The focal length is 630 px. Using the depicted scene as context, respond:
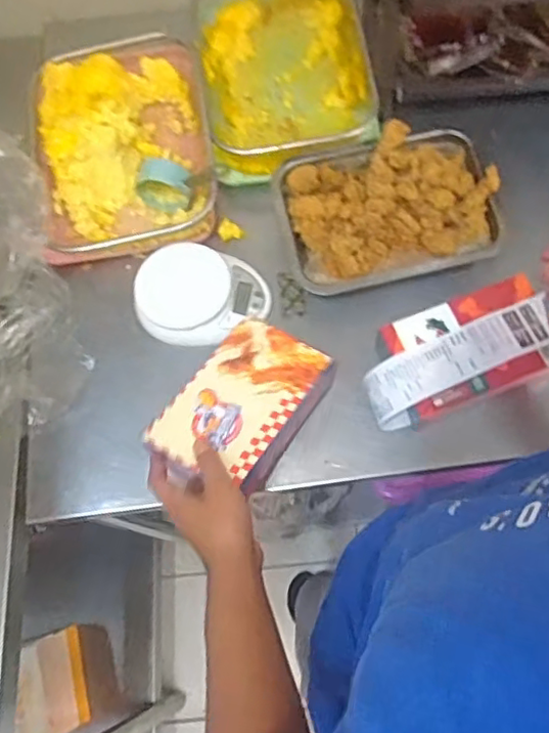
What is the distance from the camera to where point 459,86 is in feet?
2.551

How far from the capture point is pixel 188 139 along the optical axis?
830 mm

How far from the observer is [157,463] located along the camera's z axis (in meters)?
0.609

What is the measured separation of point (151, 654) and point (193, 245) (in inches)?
40.66

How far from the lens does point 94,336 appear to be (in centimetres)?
76.8

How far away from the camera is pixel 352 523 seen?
53.07 inches

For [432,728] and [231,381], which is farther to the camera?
[231,381]

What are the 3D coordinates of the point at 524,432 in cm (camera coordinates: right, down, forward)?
(27.8, 7.4, 66.9)

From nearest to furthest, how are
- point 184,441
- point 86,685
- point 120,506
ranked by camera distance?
1. point 184,441
2. point 120,506
3. point 86,685

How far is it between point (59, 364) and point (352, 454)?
348mm

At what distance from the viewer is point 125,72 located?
837 millimetres

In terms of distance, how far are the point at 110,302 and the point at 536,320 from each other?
1.610 ft

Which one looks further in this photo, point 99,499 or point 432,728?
point 99,499

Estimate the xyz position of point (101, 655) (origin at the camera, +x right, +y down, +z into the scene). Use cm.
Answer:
(-34.4, 58.8, 132.9)

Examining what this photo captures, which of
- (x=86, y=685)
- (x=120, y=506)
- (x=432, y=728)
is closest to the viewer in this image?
(x=432, y=728)

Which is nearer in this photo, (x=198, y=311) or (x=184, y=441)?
(x=184, y=441)

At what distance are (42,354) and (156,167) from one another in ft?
0.818

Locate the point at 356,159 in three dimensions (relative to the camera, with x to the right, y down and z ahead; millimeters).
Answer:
(101, -251, 762)

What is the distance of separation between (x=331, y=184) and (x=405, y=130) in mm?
107

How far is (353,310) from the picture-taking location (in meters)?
0.742

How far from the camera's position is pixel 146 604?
1462 mm

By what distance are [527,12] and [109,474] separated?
0.715 m

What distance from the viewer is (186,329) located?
0.736 metres
